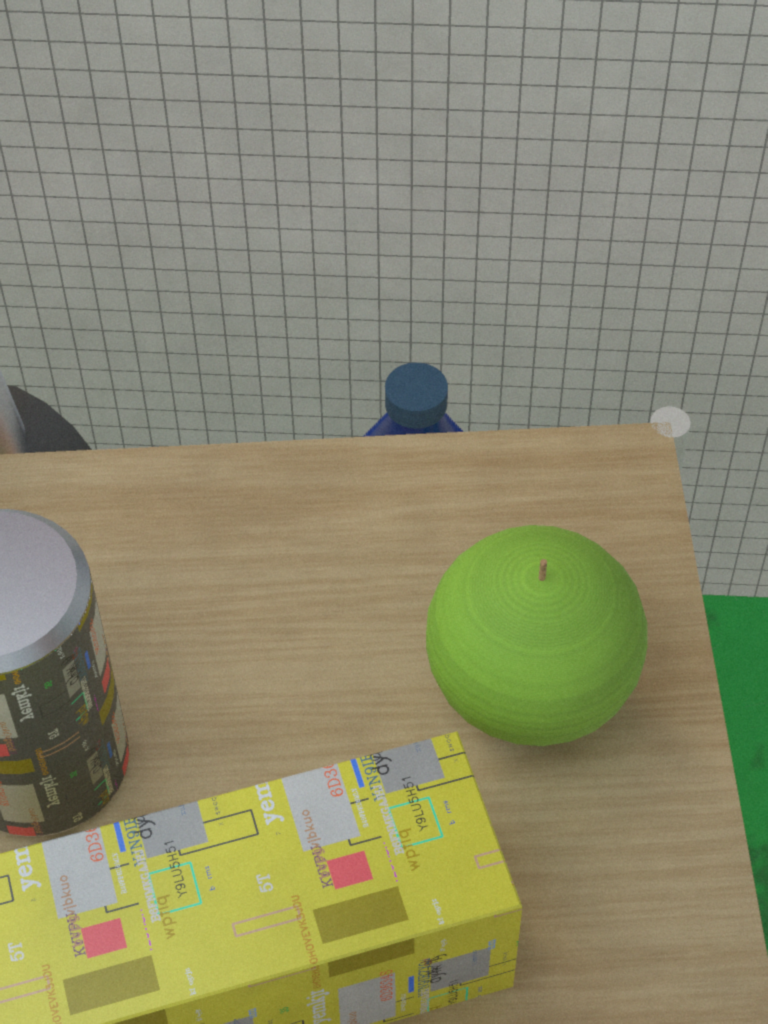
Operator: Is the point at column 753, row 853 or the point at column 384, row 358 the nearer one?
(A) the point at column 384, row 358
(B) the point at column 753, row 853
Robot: B
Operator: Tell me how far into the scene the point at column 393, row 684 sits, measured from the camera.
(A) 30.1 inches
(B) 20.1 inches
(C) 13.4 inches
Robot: A
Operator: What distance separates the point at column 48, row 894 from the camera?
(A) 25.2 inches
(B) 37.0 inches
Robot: A
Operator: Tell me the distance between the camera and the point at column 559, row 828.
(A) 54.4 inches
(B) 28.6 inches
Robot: B
